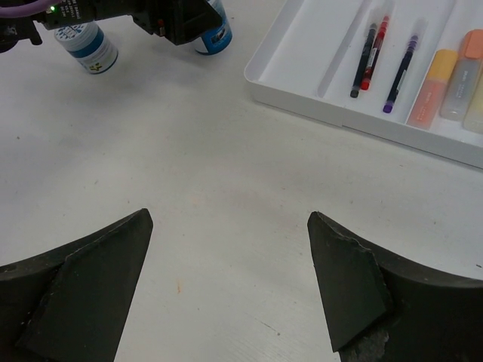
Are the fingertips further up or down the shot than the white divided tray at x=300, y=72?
Down
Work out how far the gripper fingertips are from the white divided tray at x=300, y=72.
Around 313 millimeters
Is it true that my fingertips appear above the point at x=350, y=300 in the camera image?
Yes
